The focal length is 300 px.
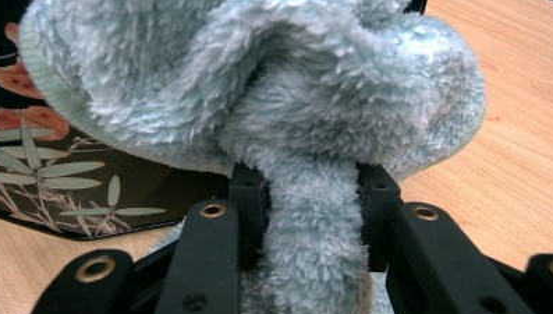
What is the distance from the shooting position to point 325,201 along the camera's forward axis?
7.9cm

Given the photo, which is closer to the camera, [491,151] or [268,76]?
[268,76]

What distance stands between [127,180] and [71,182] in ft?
0.062

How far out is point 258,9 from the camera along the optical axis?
0.219 feet

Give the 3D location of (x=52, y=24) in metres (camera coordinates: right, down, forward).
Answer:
(-0.048, -0.028, 0.063)

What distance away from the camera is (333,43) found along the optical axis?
6.7 centimetres

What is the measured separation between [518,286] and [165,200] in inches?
4.55

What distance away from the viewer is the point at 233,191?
7.7 cm

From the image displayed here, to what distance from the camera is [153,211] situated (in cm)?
13.6

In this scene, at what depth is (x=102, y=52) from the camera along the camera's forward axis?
0.067 m

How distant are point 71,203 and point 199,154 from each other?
2.78 inches

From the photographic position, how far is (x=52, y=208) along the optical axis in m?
0.119

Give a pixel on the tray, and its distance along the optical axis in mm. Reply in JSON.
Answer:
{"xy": [59, 169], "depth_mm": 108}

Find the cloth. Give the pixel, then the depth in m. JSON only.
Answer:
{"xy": [261, 77], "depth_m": 0.077}

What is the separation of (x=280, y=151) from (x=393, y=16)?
0.149ft

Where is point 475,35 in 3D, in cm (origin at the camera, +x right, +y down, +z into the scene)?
(18.3, -11.2, 27.6)

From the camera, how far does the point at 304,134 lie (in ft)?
0.263

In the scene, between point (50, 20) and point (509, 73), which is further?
point (509, 73)
